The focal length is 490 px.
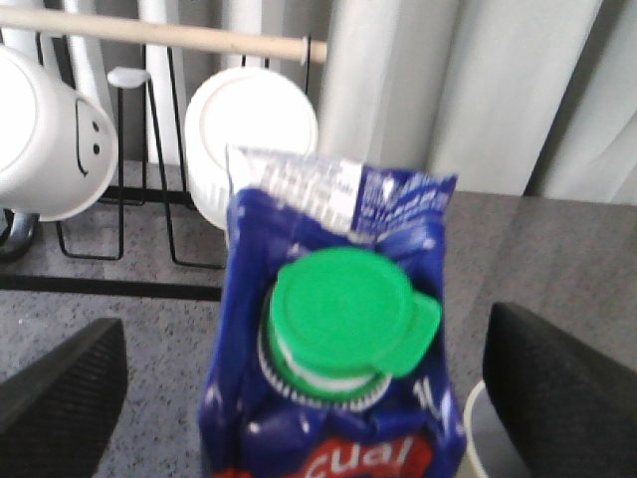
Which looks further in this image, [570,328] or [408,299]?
[570,328]

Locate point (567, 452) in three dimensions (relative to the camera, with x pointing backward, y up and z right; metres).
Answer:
(-0.075, -0.036, 0.038)

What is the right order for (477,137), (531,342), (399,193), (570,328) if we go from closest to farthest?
(531,342)
(399,193)
(570,328)
(477,137)

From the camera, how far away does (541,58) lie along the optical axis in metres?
0.479

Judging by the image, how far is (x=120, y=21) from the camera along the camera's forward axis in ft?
1.042

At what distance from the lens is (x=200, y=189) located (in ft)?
0.903

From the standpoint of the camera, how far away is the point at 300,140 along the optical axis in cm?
27.6

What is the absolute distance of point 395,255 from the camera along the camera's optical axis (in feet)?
0.367

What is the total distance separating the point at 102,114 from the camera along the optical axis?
30.2 cm

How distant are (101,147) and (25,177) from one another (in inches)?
1.82

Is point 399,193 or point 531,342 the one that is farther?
point 399,193

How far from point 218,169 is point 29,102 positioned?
4.41 inches

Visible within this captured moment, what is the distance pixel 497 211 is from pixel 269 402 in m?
0.497

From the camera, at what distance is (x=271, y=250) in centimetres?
11.0

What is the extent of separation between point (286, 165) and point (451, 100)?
413 mm

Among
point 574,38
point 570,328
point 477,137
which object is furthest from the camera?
point 477,137

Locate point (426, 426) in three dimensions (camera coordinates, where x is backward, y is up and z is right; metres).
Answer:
(-0.095, -0.040, 0.021)

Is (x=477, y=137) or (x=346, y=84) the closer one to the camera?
(x=346, y=84)

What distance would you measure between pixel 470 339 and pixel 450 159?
226 millimetres

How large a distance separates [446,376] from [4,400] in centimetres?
7.5

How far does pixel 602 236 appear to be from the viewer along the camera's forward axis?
1.691ft

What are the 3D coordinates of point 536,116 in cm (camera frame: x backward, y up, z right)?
(-50.9, 10.4, 22.5)

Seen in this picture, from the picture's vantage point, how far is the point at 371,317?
9.6 cm
